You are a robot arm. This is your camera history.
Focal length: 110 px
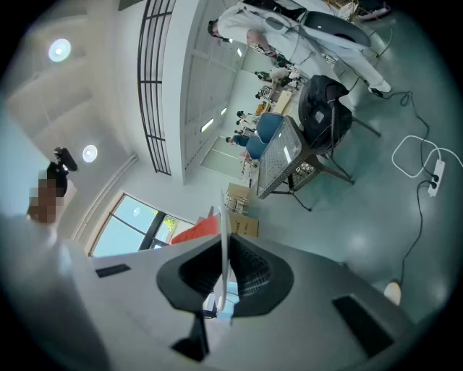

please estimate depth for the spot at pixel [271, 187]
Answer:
Roughly 2.9 ft.
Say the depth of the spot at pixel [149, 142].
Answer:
The camera is 9.6 ft from the spot at pixel [149, 142].
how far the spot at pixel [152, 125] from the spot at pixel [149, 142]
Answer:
Best guess: 2.2 ft.
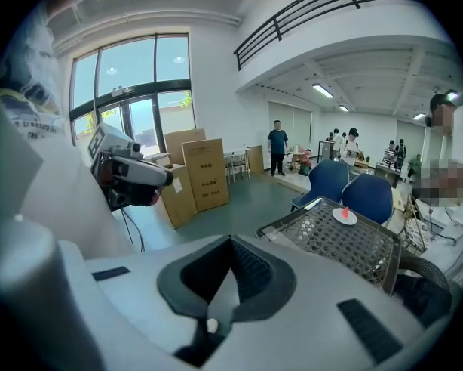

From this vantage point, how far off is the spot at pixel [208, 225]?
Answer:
5.1 ft from the camera.
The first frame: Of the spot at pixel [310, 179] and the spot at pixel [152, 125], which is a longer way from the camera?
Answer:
The spot at pixel [152, 125] lies farther out.
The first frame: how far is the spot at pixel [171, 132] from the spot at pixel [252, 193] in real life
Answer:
I'd say 9.9 ft.
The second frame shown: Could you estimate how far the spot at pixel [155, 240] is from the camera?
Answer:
I'd say 4.2 ft.
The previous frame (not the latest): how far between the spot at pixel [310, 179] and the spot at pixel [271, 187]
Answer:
I'd say 1.5 ft.
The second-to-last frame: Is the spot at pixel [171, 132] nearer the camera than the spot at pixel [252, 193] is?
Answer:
yes
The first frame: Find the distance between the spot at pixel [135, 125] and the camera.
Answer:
Roughly 8.3 ft.
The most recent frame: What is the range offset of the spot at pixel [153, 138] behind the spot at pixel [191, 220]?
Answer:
Depth difference is 2.6 ft.
